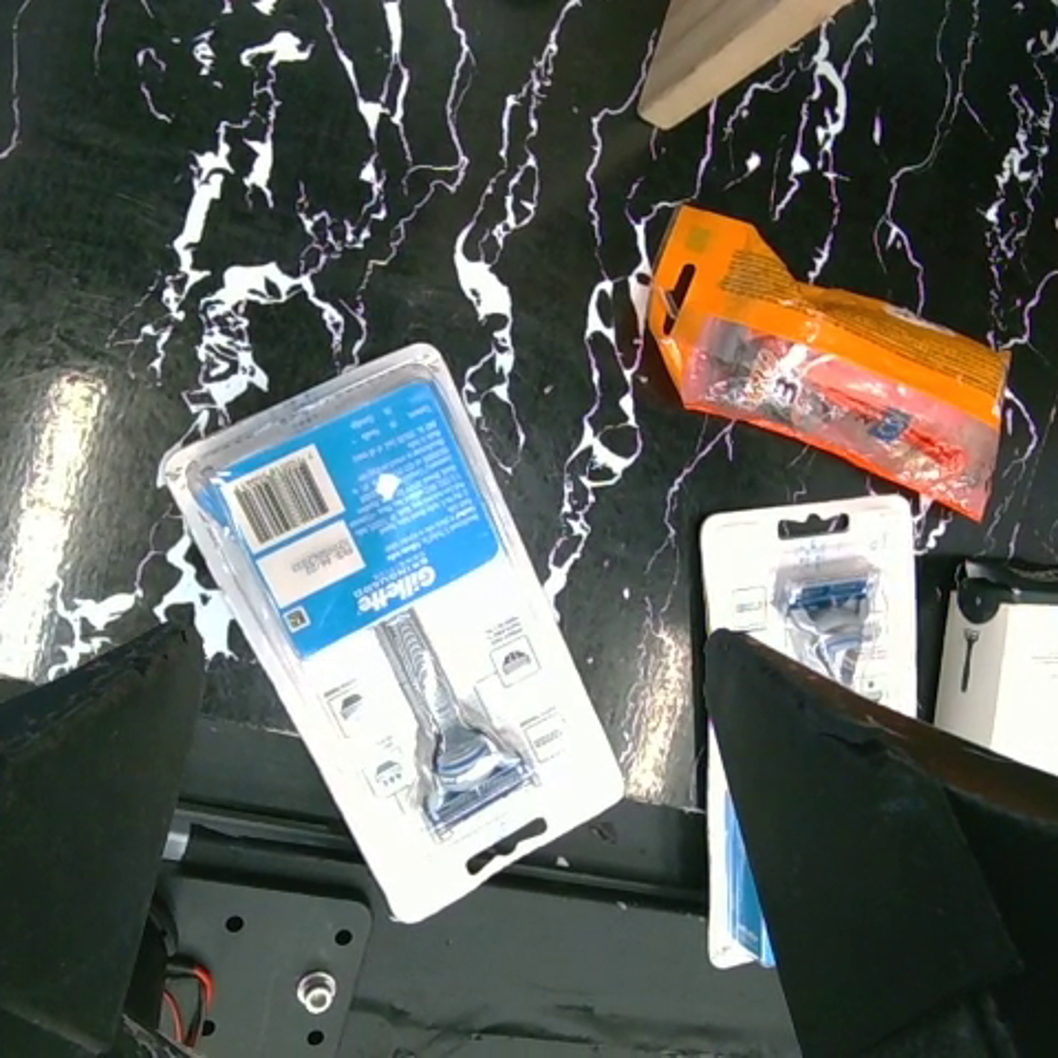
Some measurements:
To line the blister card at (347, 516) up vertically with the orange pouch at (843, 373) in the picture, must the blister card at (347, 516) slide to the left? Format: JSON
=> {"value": "no"}
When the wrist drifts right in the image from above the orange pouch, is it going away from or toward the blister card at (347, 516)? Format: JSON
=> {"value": "away from"}
